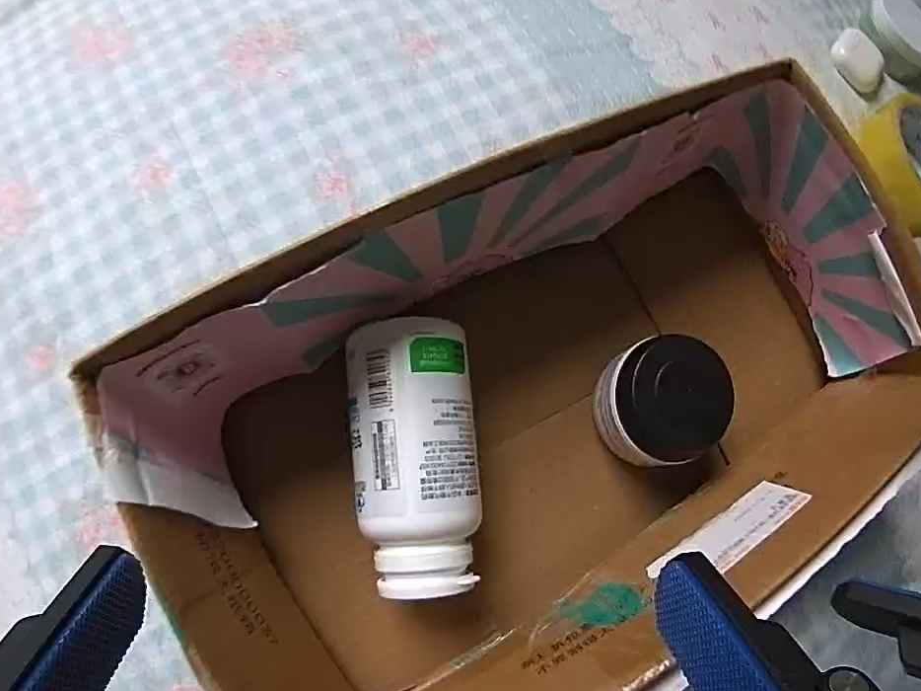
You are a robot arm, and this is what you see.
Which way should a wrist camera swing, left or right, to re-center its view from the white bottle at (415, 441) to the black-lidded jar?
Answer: Right
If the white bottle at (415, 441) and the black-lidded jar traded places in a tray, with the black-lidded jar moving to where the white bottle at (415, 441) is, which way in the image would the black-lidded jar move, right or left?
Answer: Left
